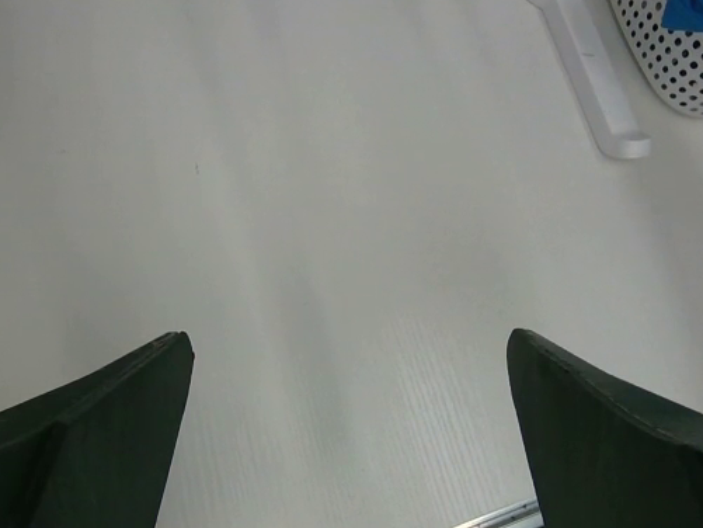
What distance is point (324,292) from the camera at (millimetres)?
Maybe 372 millimetres.
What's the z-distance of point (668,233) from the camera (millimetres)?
The camera is 458 millimetres from point (668,233).
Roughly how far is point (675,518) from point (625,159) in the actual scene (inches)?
Just about 17.9 inches.
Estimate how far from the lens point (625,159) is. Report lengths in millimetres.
About 468 millimetres.
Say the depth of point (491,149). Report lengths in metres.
About 0.438 metres.
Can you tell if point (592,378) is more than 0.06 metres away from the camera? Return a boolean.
True
